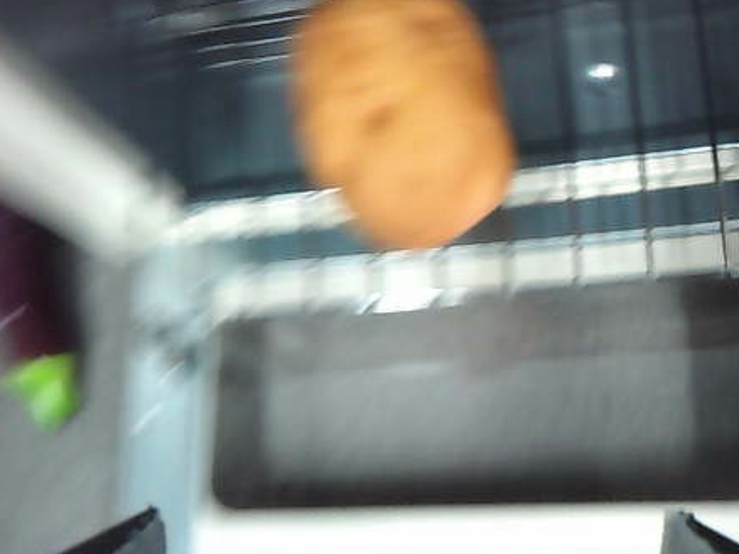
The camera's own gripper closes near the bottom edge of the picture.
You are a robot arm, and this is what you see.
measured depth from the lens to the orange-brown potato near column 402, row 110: 8.2 inches
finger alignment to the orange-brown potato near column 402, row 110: left 0.2 inches and up 2.6 inches
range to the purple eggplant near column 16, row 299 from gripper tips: 11.0 inches
